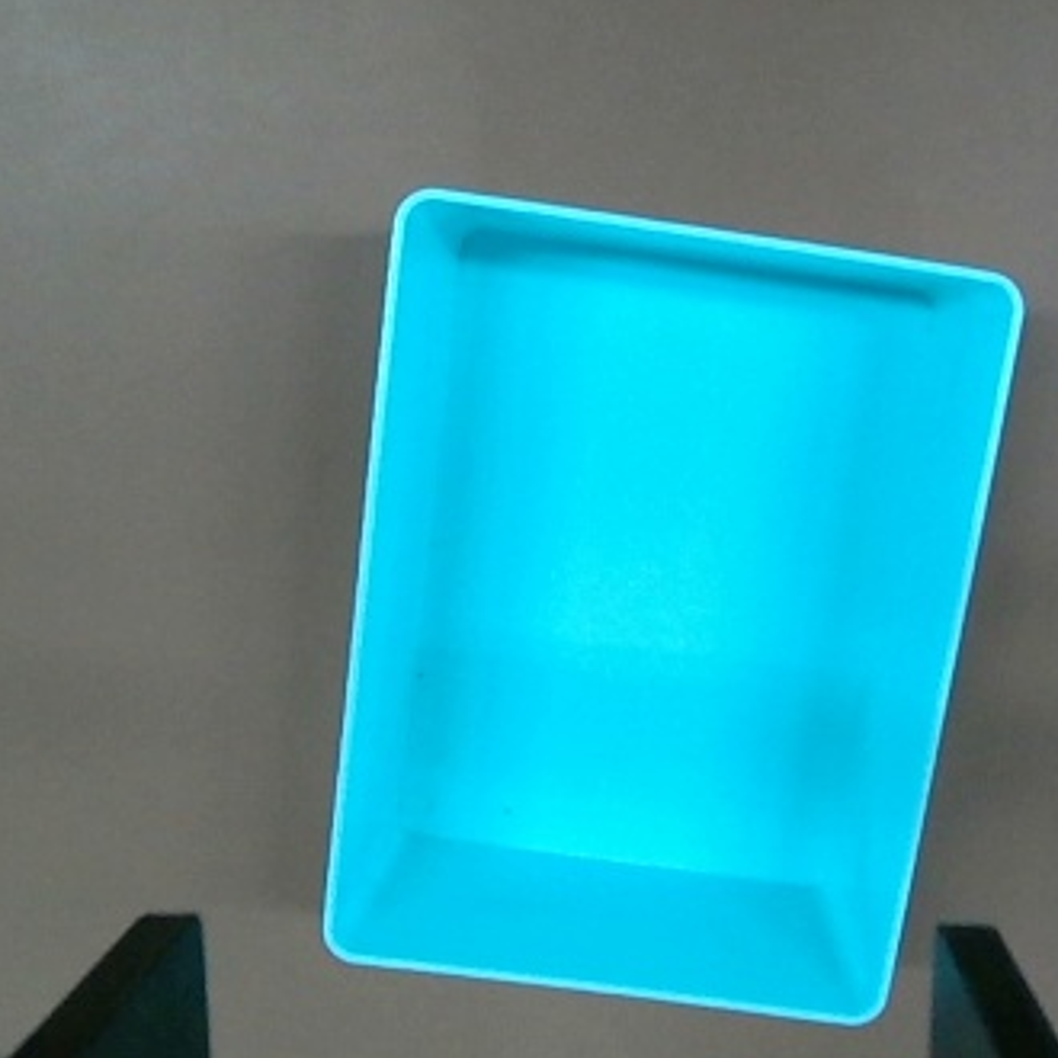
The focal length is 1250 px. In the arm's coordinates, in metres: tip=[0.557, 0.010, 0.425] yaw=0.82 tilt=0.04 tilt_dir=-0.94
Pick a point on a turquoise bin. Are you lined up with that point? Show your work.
Turquoise bin: pixel (687, 460)
Going straight down, the gripper lands at: (637, 485)
Error right in the picture ≈ 0.024 m
Error up in the picture ≈ 0.011 m
Picture right, in the arm's axes = (cos(yaw), sin(yaw)) = (cos(0.82), sin(0.82)) = (0.682, 0.731)
Picture up, in the arm's axes = (-sin(yaw), cos(yaw)) = (-0.731, 0.682)
Move = error right * picture right + error up * picture up = 0.024 * (0.682, 0.731) + 0.011 * (-0.731, 0.682) = (0.008, 0.025) m
New position = tip + move = (0.557, 0.010) + (0.008, 0.025) = (0.565, 0.035) m
Length of the move = sqrt(0.008^2 + 0.025^2) = 0.026 m
Lined up (within 0.02 m)? 0.026 >= 0.02, so no
